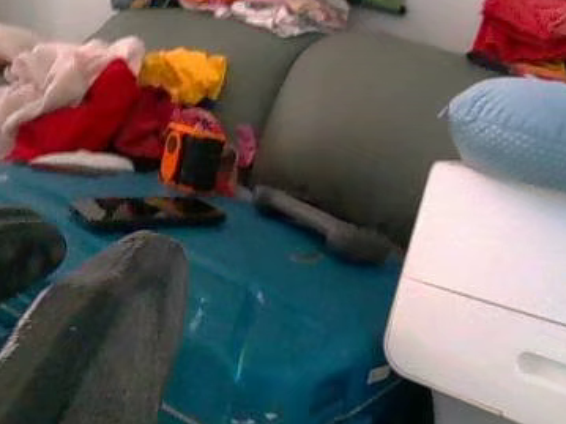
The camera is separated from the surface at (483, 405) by 20.6 inches.
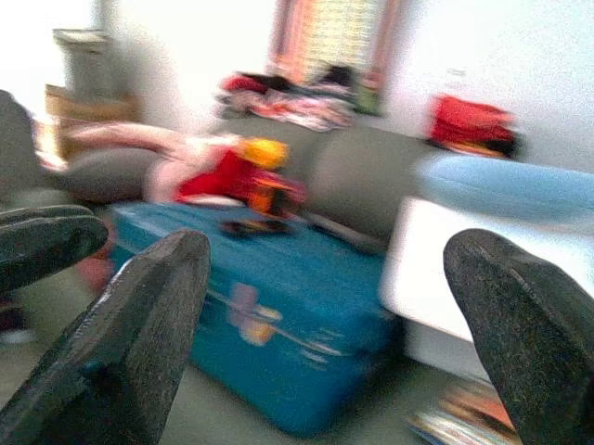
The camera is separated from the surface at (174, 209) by 35.4 inches.
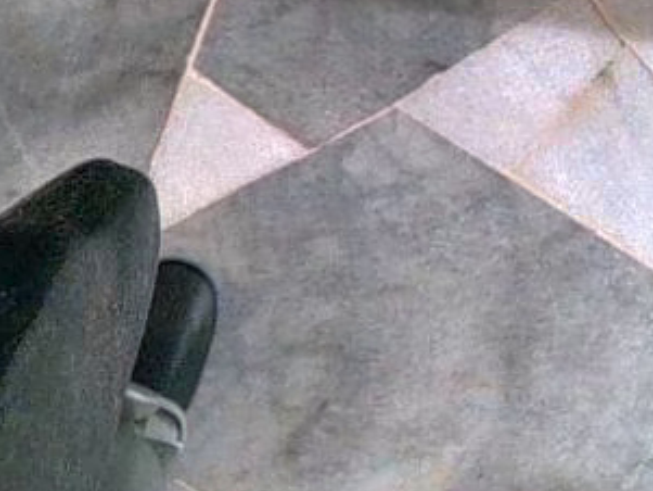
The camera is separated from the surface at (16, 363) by 2.6 inches.
